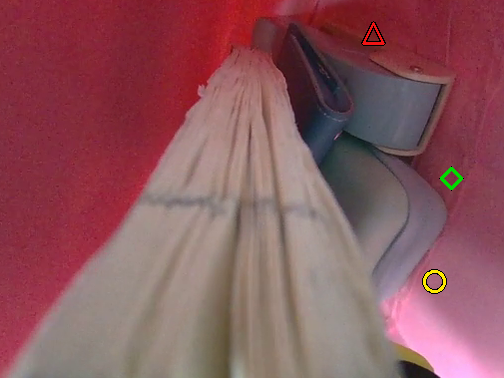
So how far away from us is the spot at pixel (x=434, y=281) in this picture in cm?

19.5 centimetres.

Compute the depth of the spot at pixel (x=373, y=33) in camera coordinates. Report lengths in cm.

23.1 centimetres.

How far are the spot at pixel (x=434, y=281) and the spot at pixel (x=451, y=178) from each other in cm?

5.2 centimetres.

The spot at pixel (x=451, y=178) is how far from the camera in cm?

18.4 centimetres.

